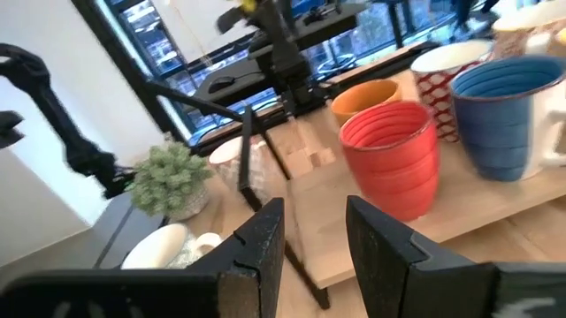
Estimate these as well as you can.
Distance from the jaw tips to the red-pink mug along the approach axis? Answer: 134 millimetres
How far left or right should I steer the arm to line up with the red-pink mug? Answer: right: 78 millimetres
